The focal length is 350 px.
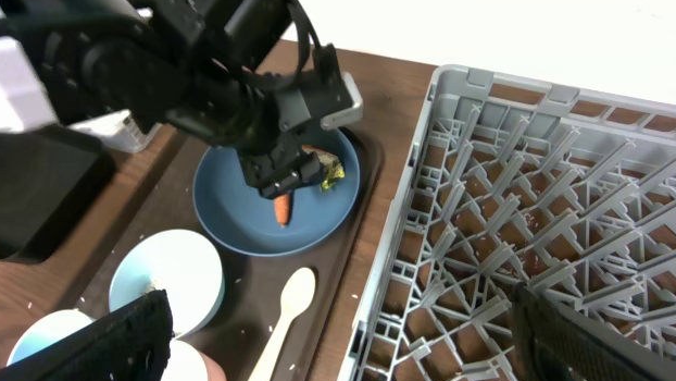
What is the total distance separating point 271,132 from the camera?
31.3 centimetres

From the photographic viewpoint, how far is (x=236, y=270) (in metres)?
0.42

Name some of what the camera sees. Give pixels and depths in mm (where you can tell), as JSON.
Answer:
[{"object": "wrapper", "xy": [328, 168]}, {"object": "carrot", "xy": [279, 208], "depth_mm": 431}]

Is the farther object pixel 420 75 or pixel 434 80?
pixel 420 75

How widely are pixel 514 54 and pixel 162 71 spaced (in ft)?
1.63

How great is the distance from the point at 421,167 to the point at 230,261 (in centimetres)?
26.3

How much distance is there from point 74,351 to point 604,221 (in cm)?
49.7

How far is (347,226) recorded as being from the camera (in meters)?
0.44

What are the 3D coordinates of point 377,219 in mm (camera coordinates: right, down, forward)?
(49, 36, 442)

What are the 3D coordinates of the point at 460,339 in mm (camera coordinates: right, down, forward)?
(127, 154, 366)

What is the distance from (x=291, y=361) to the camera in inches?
14.35

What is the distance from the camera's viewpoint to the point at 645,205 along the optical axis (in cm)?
42.0

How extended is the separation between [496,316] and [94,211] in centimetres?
51.4

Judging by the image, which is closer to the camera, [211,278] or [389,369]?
[389,369]

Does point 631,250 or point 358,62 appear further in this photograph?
point 358,62

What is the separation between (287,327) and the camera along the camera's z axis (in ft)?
1.23

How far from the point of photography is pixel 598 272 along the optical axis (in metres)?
0.38

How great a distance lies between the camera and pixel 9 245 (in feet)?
1.47
